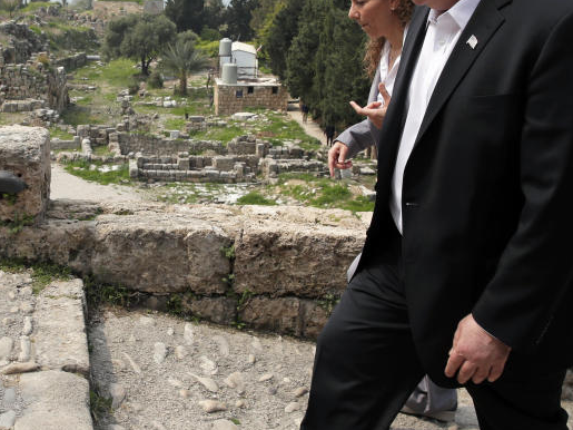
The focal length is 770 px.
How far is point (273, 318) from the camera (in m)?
4.391
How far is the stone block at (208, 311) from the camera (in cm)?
441.4
